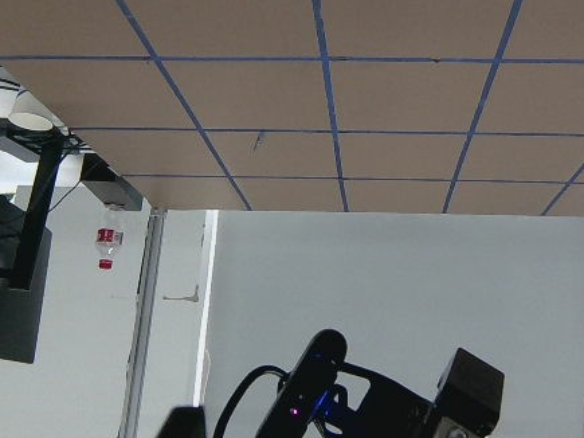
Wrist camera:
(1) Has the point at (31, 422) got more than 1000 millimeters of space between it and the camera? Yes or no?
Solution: Yes.
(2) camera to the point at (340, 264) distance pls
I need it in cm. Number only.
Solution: 259.1
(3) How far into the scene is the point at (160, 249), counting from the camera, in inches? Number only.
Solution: 61.0
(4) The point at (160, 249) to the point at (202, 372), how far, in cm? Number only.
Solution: 116.4
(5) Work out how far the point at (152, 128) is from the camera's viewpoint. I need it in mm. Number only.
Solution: 1123
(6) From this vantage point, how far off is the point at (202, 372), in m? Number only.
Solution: 2.579
